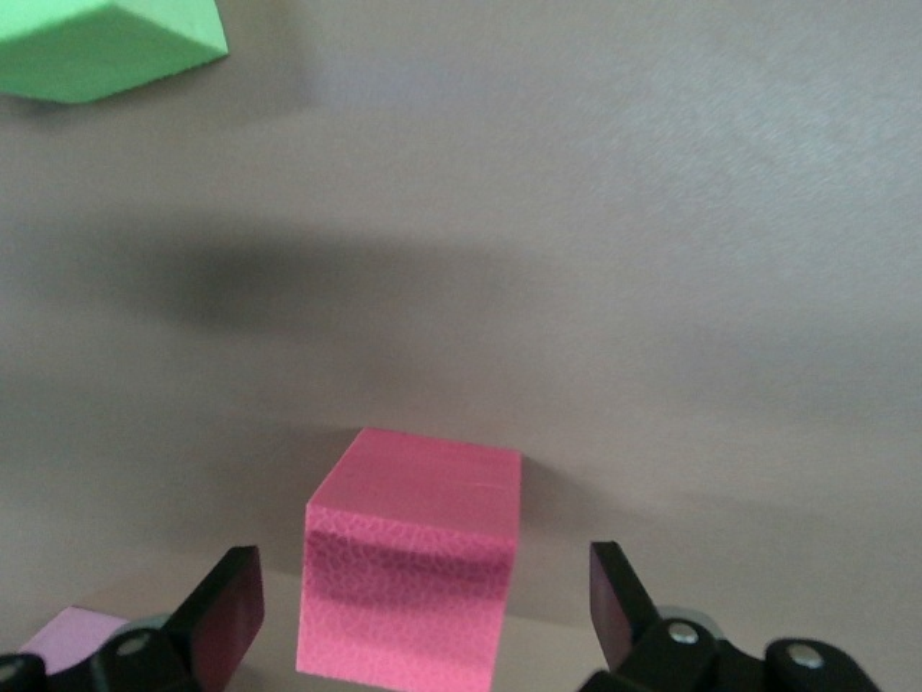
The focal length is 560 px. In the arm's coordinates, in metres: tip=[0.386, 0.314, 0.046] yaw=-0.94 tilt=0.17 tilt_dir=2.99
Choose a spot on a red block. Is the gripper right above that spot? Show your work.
Red block: at (411, 570)
Spot straight below the gripper: (427, 551)
Gap right in the picture ~ -0.004 m
Gap up in the picture ~ -0.002 m
Picture right, in the arm's axes = (cos(yaw), sin(yaw)) = (cos(-0.94), sin(-0.94)) = (0.590, -0.808)
Picture up, in the arm's axes = (-sin(yaw), cos(yaw)) = (0.808, 0.590)
Move = gap right * picture right + gap up * picture up = -0.004 * (0.590, -0.808) + (-0.002) * (0.808, 0.590) = (-0.004, 0.002) m
New position = tip + move = (0.386, 0.314) + (-0.004, 0.002) = (0.382, 0.316) m
Distance to move = sqrt((-0.004)**2 + 0.002**2) = 0.004 m
Lined up (within 0.02 m)? 0.004 < 0.02, so yes
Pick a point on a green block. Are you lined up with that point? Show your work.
Green block: at (108, 43)
Spot straight below the gripper: (427, 551)
Gap right in the picture ~ -0.088 m
Gap up in the picture ~ 0.142 m
Picture right, in the arm's axes = (cos(yaw), sin(yaw)) = (cos(-0.94), sin(-0.94)) = (0.590, -0.808)
Picture up, in the arm's axes = (-sin(yaw), cos(yaw)) = (0.808, 0.590)
Move = gap right * picture right + gap up * picture up = -0.088 * (0.590, -0.808) + 0.142 * (0.808, 0.590) = (0.063, 0.155) m
New position = tip + move = (0.386, 0.314) + (0.063, 0.155) = (0.449, 0.469) m
Distance to move = sqrt(0.063**2 + 0.155**2) = 0.167 m
Lined up (within 0.02 m)? 0.167 >= 0.02, so no
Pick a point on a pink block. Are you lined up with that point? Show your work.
Pink block: at (72, 635)
Spot straight below the gripper: (427, 551)
Gap right in the picture ~ -0.165 m
Gap up in the picture ~ -0.080 m
Picture right, in the arm's axes = (cos(yaw), sin(yaw)) = (cos(-0.94), sin(-0.94)) = (0.590, -0.808)
Picture up, in the arm's axes = (-sin(yaw), cos(yaw)) = (0.808, 0.590)
Move = gap right * picture right + gap up * picture up = -0.165 * (0.590, -0.808) + (-0.080) * (0.808, 0.590) = (-0.162, 0.086) m
New position = tip + move = (0.386, 0.314) + (-0.162, 0.086) = (0.224, 0.400) m
Distance to move = sqrt((-0.162)**2 + 0.086**2) = 0.183 m
Lined up (within 0.02 m)? 0.183 >= 0.02, so no
